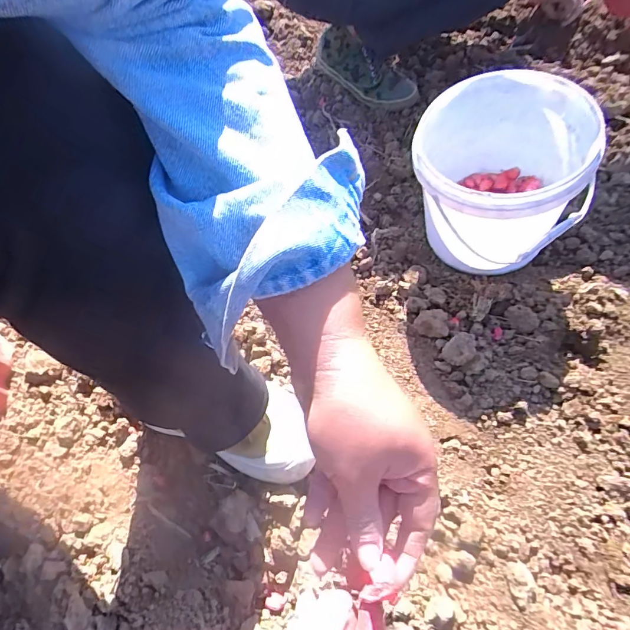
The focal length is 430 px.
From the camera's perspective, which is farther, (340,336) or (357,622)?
(357,622)

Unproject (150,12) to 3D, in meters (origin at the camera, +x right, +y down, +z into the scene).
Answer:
(-0.073, -0.135, 0.192)

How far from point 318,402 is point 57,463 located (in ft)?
1.592

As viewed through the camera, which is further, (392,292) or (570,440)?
(392,292)

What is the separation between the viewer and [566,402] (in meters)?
0.565

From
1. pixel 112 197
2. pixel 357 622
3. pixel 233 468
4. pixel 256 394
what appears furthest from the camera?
pixel 233 468

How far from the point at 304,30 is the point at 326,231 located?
3.806 ft

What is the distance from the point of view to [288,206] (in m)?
0.205

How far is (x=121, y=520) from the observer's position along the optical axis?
1.697 ft

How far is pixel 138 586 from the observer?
1.529 feet

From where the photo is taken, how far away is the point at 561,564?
0.493 m

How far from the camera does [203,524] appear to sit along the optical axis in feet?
1.738

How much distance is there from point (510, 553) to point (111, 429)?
520 millimetres

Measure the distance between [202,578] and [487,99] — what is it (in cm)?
73.1

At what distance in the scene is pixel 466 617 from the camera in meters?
0.452

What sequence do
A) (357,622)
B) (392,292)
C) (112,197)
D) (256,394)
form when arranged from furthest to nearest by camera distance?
(392,292) > (256,394) > (112,197) > (357,622)

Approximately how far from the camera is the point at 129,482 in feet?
1.831

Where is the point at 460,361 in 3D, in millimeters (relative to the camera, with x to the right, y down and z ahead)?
(196, 63, 578)

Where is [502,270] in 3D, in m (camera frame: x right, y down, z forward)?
(0.290, -0.069, 0.663)

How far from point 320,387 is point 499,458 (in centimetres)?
42.2

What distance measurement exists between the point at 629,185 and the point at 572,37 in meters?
0.495

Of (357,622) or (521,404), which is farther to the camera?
(521,404)

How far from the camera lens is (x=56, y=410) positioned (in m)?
0.594
